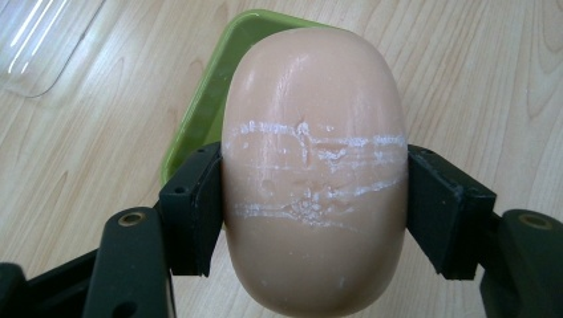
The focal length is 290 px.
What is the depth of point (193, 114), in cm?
17.0
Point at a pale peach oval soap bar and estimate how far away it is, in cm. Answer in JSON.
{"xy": [315, 179], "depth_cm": 7.7}
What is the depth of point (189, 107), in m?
0.17
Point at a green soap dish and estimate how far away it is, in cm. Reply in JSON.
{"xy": [256, 23], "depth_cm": 18.0}
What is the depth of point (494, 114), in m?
0.18
